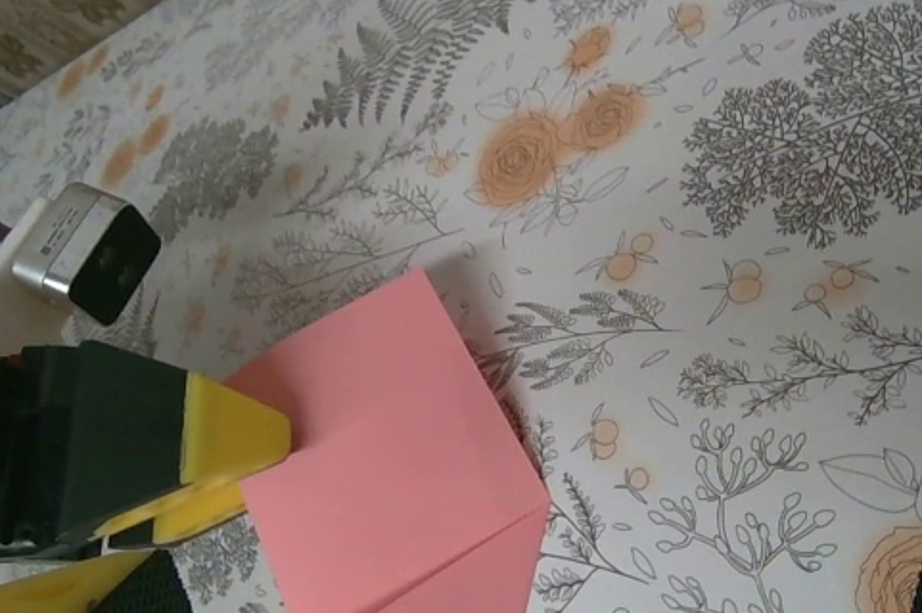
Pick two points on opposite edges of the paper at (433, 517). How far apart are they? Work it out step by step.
True span ≈ 9.9 cm
Edge pixels: (267, 560), (544, 489)
Apparent span = sqrt((544 - 267)^2 + (560 - 489)^2) = 286 px
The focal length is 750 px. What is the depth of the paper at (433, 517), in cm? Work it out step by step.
Distance from the camera = focal length * true span / apparent span = 750 * 9.9 / 286 = 26.0 cm
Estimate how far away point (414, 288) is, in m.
0.28
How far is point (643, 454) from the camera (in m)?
0.24
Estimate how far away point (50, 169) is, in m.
0.60
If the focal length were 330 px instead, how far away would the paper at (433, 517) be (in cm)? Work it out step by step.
Distance from the camera = focal length * true span / apparent span = 330 * 9.9 / 286 = 11.4 cm
